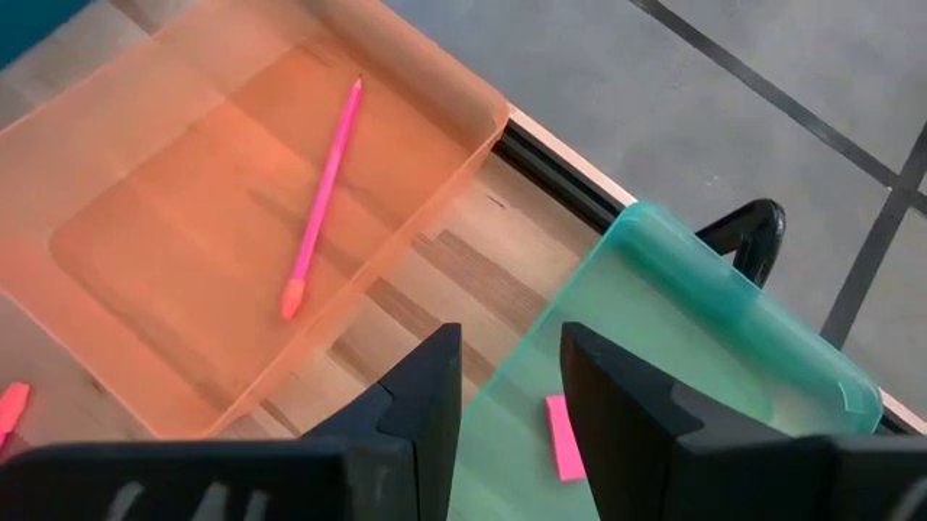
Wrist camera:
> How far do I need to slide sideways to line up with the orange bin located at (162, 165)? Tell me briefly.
0.218m to the left.
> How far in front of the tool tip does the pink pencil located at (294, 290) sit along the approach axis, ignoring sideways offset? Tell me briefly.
Roughly 0.176m.
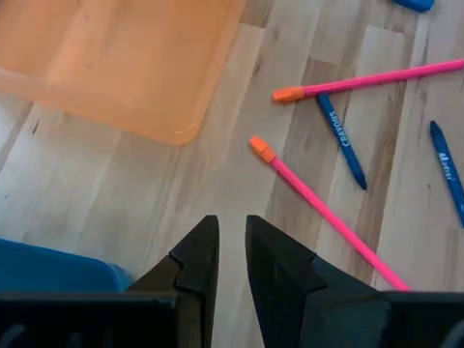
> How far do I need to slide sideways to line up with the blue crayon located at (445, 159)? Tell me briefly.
0.176m to the right.
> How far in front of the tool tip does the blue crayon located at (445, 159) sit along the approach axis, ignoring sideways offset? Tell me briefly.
Roughly 0.138m.
